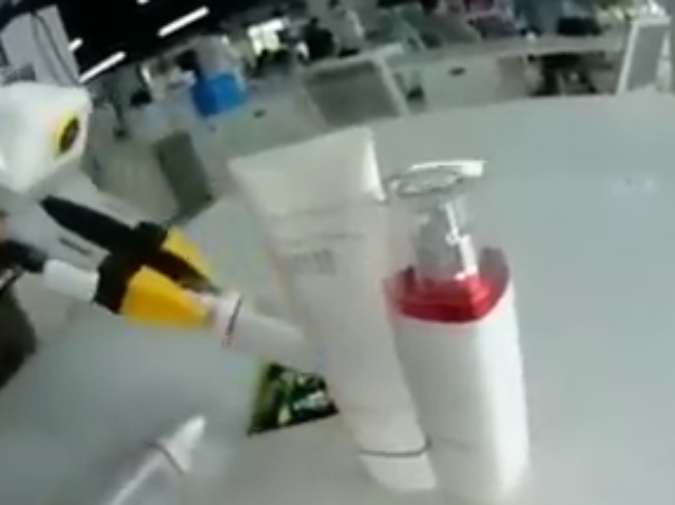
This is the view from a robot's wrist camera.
Of point (569, 435) and point (178, 430), nearest the camera position is point (569, 435).
The distance from the camera to point (433, 355) comes out to 0.185 m.
Looking through the camera, point (81, 223) is about 0.293 m away.
The image puts point (345, 265) at a depth of 0.195 m.
Measured in 3D, the distance from point (433, 355) to point (345, 265) is 0.048 m.
Of the pair point (595, 20) and point (187, 437), the one farther out is point (595, 20).
The Euclidean distance from point (187, 437) to point (81, 223) measures 0.163 m.
